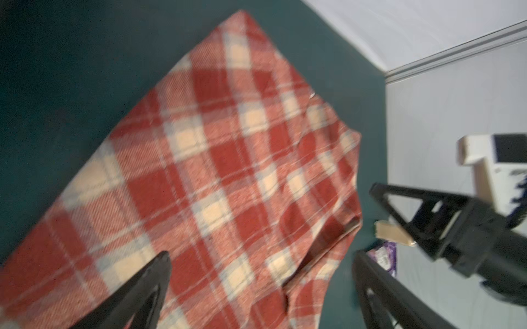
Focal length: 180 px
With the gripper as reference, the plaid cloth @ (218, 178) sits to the left.
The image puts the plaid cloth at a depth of 23.2 cm.
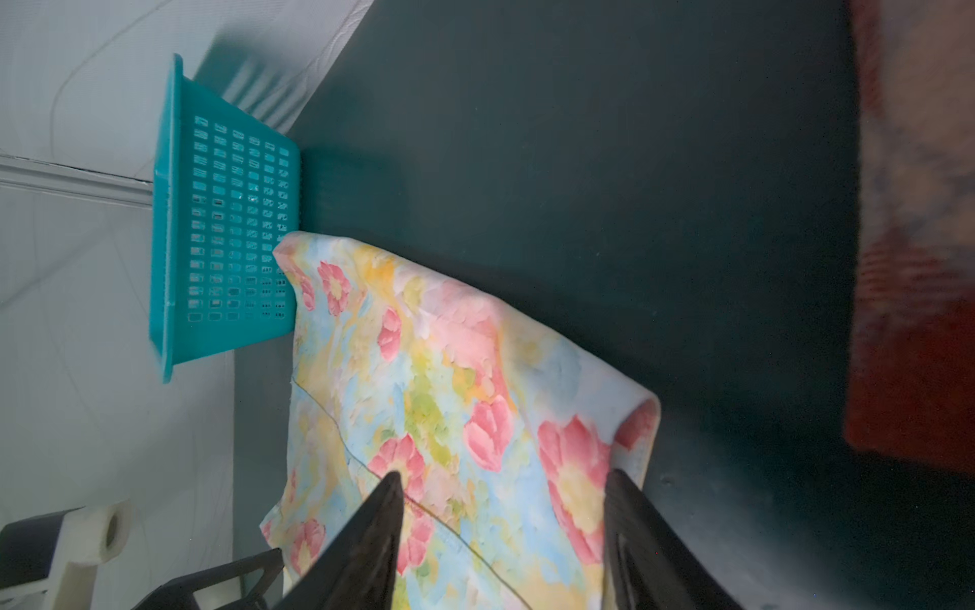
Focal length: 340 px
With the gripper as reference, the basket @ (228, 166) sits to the left.
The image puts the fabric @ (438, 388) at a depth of 19.1 cm.
